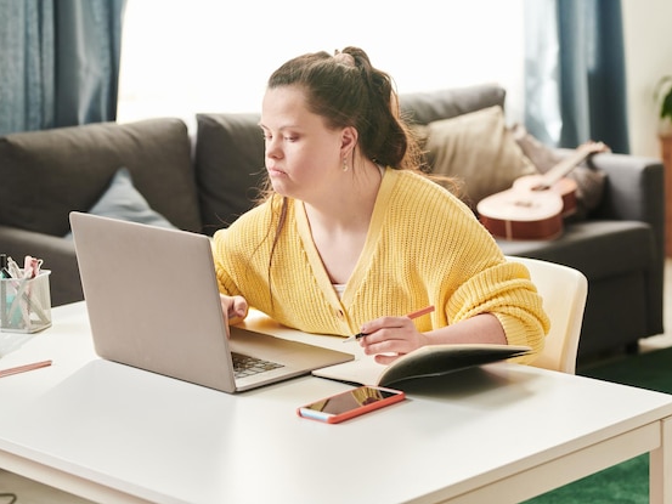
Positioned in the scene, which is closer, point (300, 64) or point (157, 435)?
point (157, 435)

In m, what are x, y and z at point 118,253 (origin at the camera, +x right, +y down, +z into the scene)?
(-0.31, 0.00, 1.72)

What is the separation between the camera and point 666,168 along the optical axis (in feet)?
17.8

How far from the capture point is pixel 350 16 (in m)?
4.43

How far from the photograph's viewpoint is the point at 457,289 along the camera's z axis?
1.86 meters

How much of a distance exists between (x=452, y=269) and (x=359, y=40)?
8.95 feet

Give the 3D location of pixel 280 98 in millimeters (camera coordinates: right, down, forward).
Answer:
(-88, -242, 1893)

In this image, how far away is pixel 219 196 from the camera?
3.73 meters

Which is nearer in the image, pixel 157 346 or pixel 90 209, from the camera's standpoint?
pixel 157 346

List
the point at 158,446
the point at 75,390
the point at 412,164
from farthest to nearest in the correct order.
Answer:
the point at 412,164, the point at 75,390, the point at 158,446

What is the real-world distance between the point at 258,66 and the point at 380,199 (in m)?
2.37

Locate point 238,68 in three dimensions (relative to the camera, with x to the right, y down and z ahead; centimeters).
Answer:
(-34, -64, 417)

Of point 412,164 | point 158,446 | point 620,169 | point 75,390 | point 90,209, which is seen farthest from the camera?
point 620,169

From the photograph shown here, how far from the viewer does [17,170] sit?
332 cm

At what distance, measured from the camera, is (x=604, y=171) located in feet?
13.7

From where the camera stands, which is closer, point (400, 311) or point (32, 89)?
point (400, 311)

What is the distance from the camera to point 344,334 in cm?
197

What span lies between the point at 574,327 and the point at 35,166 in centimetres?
192

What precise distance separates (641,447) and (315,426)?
407 millimetres

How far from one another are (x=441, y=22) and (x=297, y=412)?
337 centimetres

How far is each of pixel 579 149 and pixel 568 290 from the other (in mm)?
2470

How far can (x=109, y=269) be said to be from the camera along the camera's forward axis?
176cm

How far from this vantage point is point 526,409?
4.97ft
